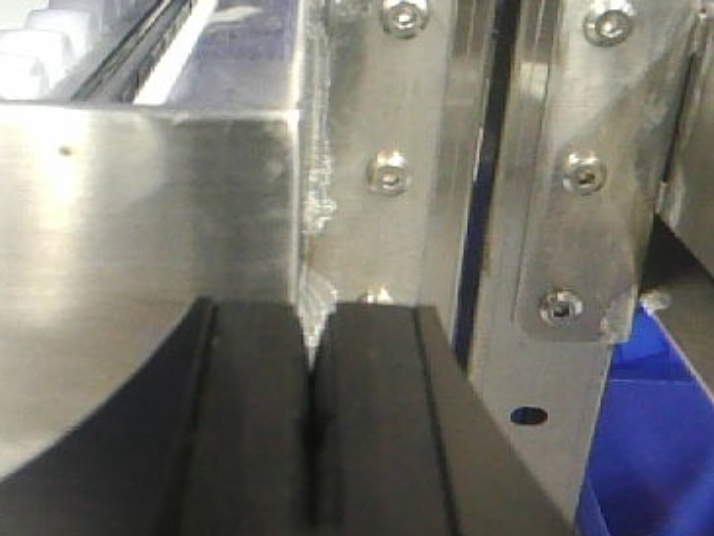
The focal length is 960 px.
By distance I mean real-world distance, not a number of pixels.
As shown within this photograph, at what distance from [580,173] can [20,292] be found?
0.176m

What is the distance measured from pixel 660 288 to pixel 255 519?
0.870ft

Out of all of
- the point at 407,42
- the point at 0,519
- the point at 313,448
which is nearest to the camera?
the point at 0,519

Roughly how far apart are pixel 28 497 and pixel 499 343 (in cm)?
26.9

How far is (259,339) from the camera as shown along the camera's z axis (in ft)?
0.332

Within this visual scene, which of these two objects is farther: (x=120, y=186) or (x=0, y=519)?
(x=120, y=186)

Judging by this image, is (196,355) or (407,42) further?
(407,42)

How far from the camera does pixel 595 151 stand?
0.924 feet

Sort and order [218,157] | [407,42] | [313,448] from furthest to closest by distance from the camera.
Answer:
[407,42] > [218,157] > [313,448]

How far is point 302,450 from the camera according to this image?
3.39 inches

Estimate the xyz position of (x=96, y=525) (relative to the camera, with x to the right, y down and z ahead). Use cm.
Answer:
(-1.7, 1.7, 6.6)

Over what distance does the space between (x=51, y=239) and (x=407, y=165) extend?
137mm

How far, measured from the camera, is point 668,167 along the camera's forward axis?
0.297 m

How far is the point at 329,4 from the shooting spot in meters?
0.254

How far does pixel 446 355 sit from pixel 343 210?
7.55 inches

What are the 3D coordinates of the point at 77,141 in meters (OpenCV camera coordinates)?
(-0.044, -0.020, 0.148)

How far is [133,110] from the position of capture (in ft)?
0.474

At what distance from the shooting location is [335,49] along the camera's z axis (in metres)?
0.263

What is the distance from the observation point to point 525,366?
0.333 meters

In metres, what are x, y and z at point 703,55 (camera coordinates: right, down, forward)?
(0.096, -0.059, 0.273)

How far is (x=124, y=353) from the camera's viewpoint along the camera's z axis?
16.5 cm

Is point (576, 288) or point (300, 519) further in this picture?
point (576, 288)
